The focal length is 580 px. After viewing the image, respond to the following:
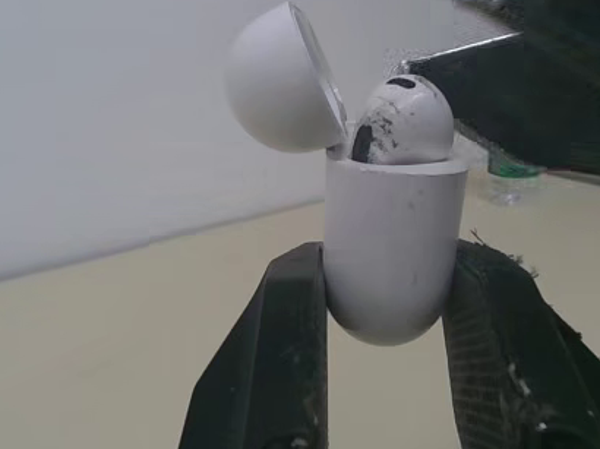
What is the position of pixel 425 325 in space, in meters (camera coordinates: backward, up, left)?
(-0.085, -0.015, -0.019)

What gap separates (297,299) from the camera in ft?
0.247

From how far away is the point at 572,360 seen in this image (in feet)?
0.211

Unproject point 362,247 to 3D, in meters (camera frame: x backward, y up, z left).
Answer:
(-0.081, -0.003, -0.009)

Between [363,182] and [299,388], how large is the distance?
29mm

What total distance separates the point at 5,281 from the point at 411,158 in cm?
57.2

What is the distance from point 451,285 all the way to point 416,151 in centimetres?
2.1

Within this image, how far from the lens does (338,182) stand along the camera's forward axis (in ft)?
0.265

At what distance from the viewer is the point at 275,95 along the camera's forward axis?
75 millimetres

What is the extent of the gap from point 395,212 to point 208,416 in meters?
0.035

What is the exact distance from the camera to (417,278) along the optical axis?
0.080m

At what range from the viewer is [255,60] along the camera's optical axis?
75 millimetres

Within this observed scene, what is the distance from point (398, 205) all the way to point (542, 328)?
0.024 metres

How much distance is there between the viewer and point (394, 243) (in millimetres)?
79

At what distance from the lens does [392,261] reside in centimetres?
7.9

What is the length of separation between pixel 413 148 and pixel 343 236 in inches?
0.62

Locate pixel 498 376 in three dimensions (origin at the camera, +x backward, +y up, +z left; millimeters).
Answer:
(-64, -17, -22)

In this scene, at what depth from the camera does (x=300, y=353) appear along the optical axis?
0.220 ft
